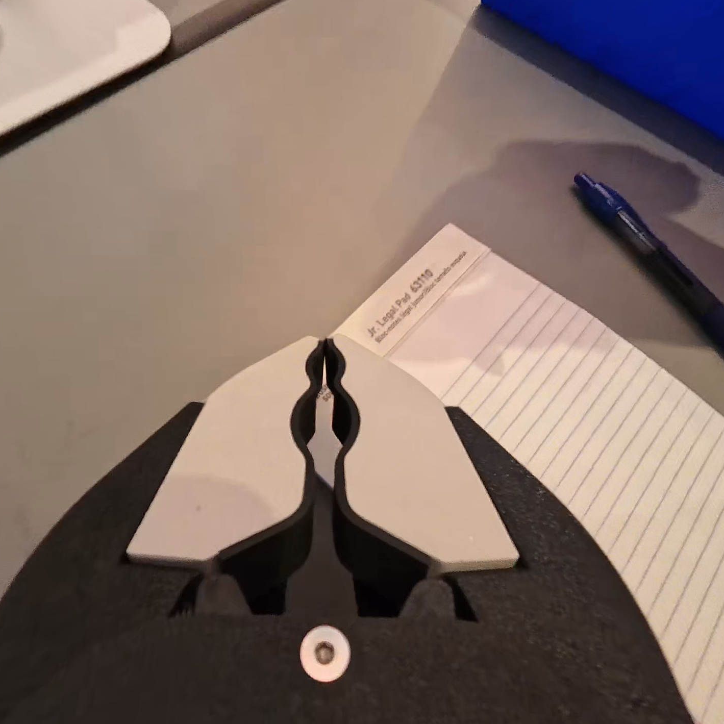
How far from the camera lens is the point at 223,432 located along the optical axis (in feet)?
0.278

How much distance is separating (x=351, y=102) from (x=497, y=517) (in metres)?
0.230

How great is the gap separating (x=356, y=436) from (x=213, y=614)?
0.140 feet

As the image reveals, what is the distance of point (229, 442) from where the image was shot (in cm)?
8.2

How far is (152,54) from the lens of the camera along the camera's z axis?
0.215 metres

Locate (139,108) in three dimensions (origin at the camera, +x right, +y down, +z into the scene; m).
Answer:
(-0.117, -0.130, 0.204)

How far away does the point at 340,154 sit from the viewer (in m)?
0.211

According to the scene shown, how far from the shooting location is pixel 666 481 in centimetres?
16.7

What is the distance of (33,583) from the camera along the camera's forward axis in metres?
0.055

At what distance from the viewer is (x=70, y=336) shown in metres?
0.153

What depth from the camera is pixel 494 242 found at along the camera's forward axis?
0.665ft

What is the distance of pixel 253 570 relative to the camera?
0.066 metres

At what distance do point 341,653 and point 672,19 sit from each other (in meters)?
0.319

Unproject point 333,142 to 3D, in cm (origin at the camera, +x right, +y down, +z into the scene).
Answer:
(-1.7, -11.3, 21.3)

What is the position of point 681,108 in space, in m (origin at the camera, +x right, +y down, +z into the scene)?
(0.180, -0.144, 0.254)
